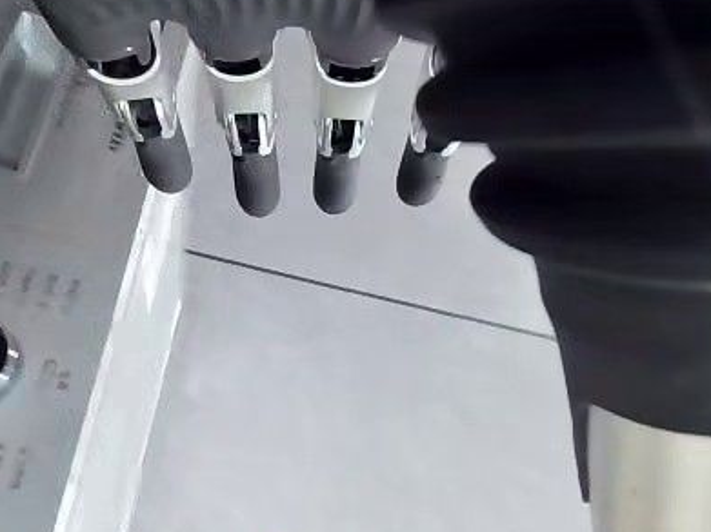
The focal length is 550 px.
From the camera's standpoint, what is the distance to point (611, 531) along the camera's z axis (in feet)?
0.42

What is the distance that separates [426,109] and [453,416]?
71.7 cm

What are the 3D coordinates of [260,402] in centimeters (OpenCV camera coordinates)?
(-12.5, 18.0, 71.8)

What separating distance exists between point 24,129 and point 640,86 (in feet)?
1.02

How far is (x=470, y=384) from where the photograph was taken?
2.566 feet

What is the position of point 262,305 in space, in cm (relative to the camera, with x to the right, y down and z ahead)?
(-12.9, 5.6, 75.9)

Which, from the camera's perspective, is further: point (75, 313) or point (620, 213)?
point (75, 313)

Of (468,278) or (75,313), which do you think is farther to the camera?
(468,278)

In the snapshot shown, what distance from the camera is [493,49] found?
3.28 inches

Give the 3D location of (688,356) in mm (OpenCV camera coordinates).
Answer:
(58, 16, 95)

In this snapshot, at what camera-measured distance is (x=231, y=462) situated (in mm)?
688

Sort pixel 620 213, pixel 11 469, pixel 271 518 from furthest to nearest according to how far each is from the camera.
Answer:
1. pixel 271 518
2. pixel 11 469
3. pixel 620 213

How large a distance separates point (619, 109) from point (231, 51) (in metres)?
0.07

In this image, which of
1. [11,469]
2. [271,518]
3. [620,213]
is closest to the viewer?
[620,213]

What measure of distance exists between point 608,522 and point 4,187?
11.83 inches

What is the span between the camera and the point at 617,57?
73 mm

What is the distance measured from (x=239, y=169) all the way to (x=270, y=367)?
55.5 cm

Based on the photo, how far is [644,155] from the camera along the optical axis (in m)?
0.08

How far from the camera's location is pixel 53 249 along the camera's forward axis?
278 millimetres

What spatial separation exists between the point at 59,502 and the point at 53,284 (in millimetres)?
101

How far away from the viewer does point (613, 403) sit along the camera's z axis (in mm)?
110

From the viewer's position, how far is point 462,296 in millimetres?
822

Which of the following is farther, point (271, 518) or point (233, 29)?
point (271, 518)
